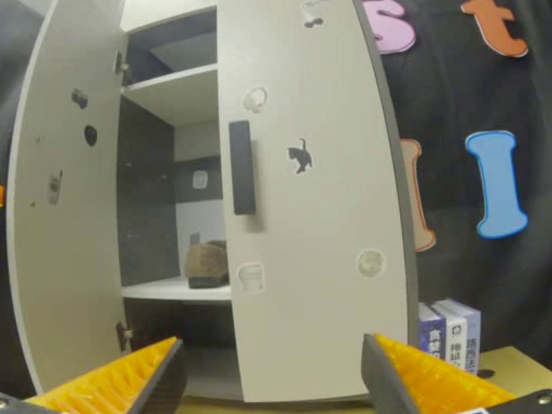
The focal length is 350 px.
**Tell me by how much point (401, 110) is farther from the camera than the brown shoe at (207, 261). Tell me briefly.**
The front-to-back separation from the brown shoe at (207, 261) back to point (401, 110) is 24 centimetres.

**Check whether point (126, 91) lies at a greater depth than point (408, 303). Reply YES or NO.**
YES

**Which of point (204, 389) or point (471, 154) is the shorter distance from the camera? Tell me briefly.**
Measured from the camera, the closer of point (204, 389) and point (471, 154) is point (204, 389).

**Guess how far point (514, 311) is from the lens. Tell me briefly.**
Point (514, 311) has a depth from the camera of 76 centimetres.

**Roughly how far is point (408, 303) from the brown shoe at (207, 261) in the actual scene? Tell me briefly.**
Going straight from point (408, 303) to the brown shoe at (207, 261) covers 34 centimetres.

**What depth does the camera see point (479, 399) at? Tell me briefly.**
In camera coordinates, point (479, 399) has a depth of 8 centimetres.

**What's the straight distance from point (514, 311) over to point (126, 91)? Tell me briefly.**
From point (514, 311) to point (126, 91) it is 117 centimetres.

